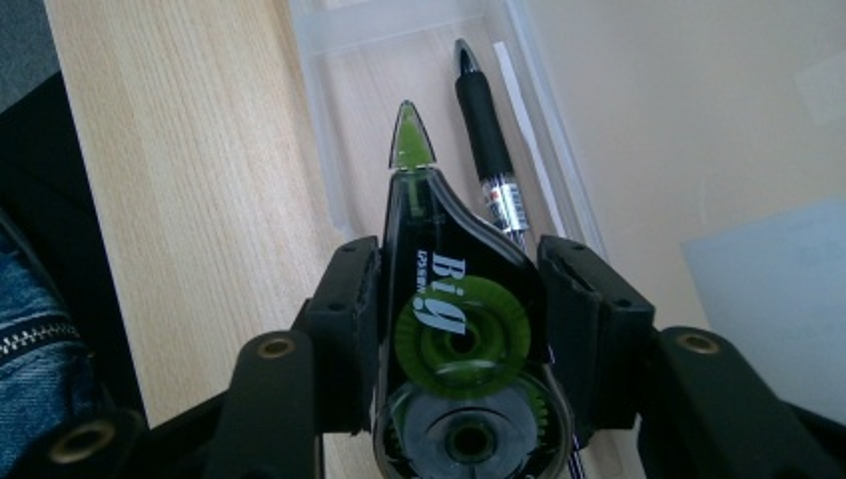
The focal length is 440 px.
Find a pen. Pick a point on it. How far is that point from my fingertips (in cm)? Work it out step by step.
Where the fingertips would meet: pixel (456, 264), depth ≈ 11.2 cm
Pen: pixel (495, 168), depth ≈ 14.2 cm
Forward = object depth - fingertip depth = 14.2 - 11.2 = 3.0 cm
Right of the fingertips ≈ 1.5 cm
Down from the fingertips ≈ -3.0 cm
Total distance = √(forward² + right² + down²) = √(3.0² + 1.5² + (-3.0)²) = 4.5 cm
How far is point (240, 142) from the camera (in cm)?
15.8
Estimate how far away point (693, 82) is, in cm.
15.8
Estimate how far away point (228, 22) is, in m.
0.169
